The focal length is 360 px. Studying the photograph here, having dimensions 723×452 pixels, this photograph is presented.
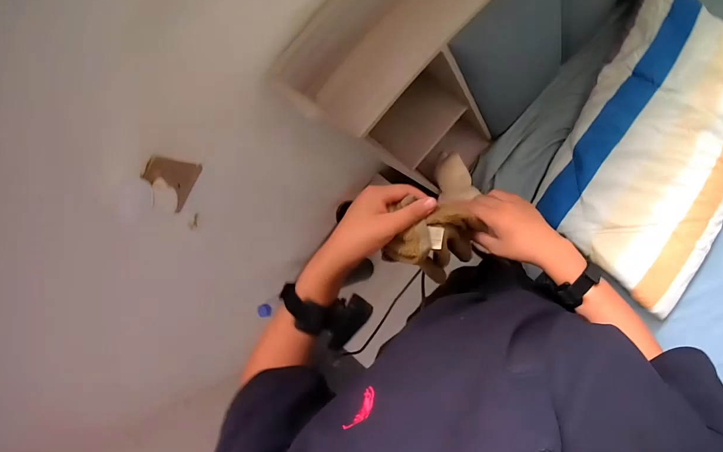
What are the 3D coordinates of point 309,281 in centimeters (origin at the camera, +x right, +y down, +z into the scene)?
(-5.5, 5.6, 37.4)

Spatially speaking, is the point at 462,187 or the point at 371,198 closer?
the point at 371,198

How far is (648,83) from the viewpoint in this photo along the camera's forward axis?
0.598 metres

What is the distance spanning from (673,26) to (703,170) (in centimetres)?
37.9

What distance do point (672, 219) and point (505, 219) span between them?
53.1cm

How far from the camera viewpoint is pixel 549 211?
72.5cm

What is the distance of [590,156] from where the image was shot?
67.4 cm

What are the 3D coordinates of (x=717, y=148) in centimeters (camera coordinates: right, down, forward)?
(80.7, -20.1, 51.9)

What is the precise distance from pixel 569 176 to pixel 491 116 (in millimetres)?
222

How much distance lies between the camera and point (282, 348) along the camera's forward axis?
1.219ft

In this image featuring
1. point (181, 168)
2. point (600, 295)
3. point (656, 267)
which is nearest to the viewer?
point (600, 295)

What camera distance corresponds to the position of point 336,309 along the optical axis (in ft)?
1.311

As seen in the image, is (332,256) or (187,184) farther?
(187,184)

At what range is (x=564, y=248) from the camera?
38.9cm

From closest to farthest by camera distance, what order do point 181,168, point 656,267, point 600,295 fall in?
1. point 600,295
2. point 181,168
3. point 656,267

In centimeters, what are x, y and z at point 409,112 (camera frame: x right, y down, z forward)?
(9.1, -22.9, 69.8)

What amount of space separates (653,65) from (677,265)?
48.6 cm

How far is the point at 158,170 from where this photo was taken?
16.39 inches

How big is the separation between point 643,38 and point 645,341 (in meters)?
0.737

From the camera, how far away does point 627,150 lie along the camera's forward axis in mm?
627

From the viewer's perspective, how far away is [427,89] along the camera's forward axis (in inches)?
26.49

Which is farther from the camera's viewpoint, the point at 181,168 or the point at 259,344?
the point at 181,168

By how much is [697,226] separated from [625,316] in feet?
1.700
